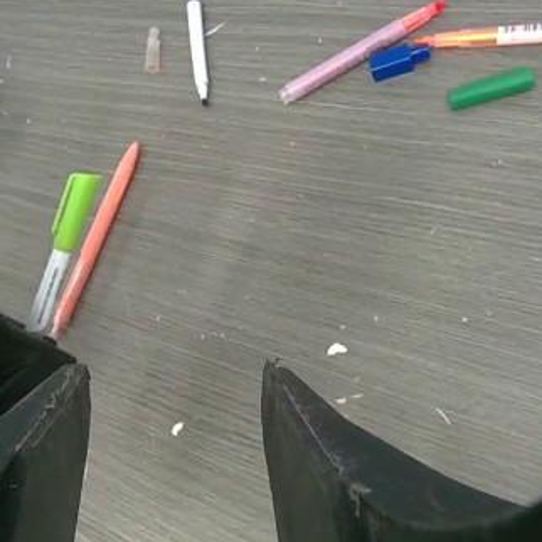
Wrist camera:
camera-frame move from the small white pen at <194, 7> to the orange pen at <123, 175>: 0.048 m left, 0.119 m down and 0.007 m back
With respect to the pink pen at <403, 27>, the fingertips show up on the left side of the frame.
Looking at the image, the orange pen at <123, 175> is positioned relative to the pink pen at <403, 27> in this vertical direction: down.
